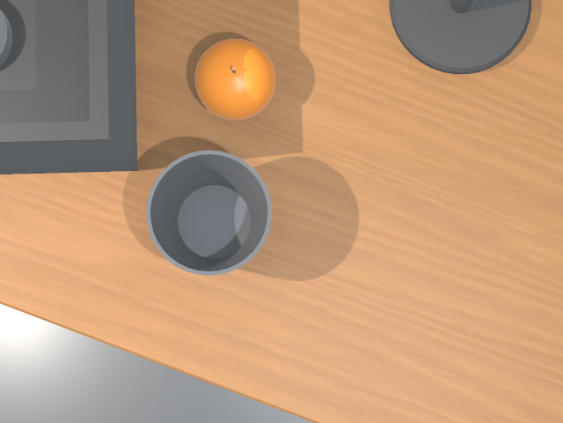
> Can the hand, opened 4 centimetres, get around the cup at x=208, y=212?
no
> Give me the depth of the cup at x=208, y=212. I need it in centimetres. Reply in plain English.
Roughly 96.9 centimetres.
